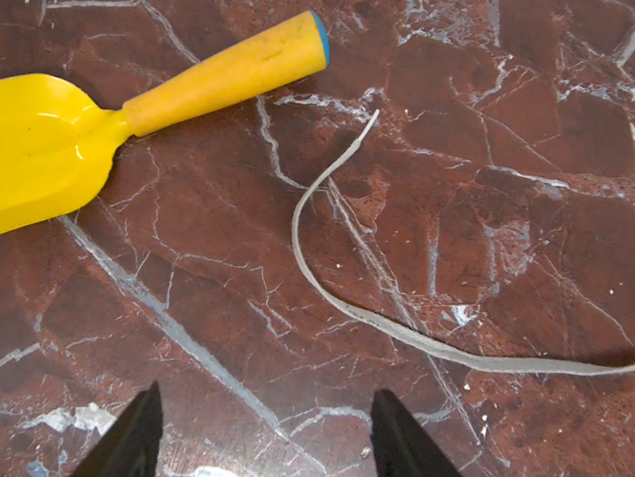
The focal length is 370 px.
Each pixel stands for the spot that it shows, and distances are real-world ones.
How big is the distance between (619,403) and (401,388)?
109 millimetres

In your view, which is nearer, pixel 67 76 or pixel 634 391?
pixel 67 76

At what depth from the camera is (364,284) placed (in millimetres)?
197

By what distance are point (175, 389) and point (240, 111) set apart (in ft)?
0.444

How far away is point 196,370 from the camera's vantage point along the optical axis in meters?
0.183

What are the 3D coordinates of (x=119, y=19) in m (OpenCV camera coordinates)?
(-0.108, -0.111, 0.179)

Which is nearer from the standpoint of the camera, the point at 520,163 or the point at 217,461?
the point at 217,461

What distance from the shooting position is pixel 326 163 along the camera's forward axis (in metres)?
0.195

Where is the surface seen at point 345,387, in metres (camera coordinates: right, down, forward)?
(0.012, 0.068, 0.195)

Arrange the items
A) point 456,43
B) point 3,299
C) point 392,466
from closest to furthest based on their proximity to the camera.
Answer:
point 392,466 → point 3,299 → point 456,43

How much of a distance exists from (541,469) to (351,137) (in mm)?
178

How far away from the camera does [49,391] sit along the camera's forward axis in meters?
0.172

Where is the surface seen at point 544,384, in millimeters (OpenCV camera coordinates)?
(110, 66, 210)

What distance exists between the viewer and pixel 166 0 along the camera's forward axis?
7.19 inches

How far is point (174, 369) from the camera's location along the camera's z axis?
0.596 feet

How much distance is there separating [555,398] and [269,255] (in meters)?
0.157

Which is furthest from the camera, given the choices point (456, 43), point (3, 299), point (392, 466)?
point (456, 43)

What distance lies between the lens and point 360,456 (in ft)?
0.640

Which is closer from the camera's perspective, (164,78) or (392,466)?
(392,466)

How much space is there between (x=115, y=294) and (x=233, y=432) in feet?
0.282

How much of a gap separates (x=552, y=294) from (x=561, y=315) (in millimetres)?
10

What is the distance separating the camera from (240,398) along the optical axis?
186mm

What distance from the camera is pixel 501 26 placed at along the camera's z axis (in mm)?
211
